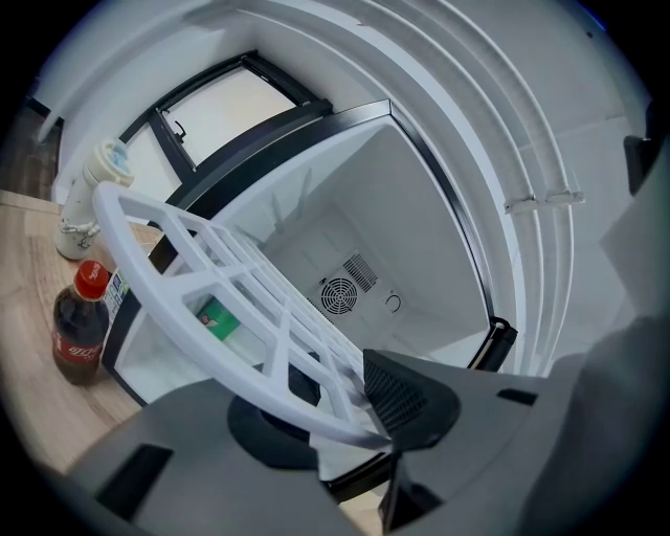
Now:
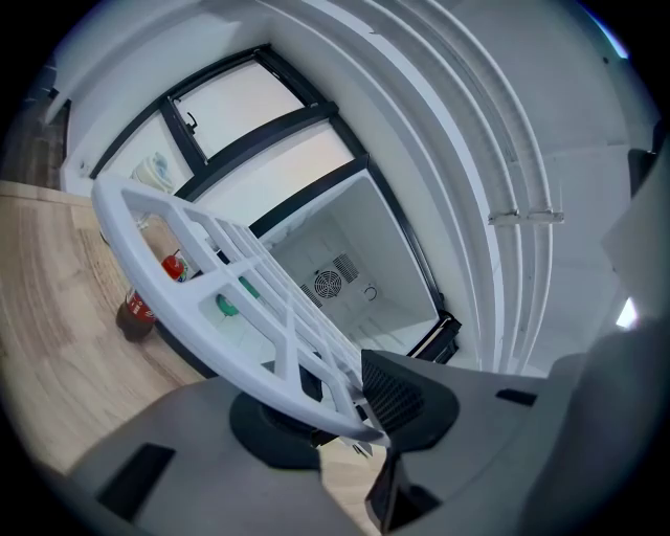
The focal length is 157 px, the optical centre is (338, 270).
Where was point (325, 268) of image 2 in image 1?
[333, 275]
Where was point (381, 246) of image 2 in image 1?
[412, 236]
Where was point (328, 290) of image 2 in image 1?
[339, 304]
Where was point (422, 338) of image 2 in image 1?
[472, 358]
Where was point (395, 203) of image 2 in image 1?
[435, 164]
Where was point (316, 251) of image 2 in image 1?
[320, 253]
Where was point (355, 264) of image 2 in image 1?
[372, 267]
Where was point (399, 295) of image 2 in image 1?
[433, 302]
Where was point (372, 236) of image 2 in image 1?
[397, 222]
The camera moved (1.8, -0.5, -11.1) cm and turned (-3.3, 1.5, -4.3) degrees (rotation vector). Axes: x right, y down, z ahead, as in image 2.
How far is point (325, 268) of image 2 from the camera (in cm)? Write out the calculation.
Same point in image 1: (333, 275)
Lens distortion: small
Corrected for the turn = (333, 275) rotated by (3.3, -1.5, 4.3) degrees = (329, 265)
Shift in x = 329 − 325 = 4 px, too small to triangulate
Depth by eye ≈ 44.6 cm
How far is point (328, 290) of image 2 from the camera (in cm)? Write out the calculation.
Same point in image 1: (339, 304)
Lens distortion: small
Corrected for the turn = (339, 304) rotated by (3.3, -1.5, 4.3) degrees = (333, 294)
Shift in x = 333 − 328 = 5 px, too small to triangulate
Depth by eye ≈ 45.2 cm
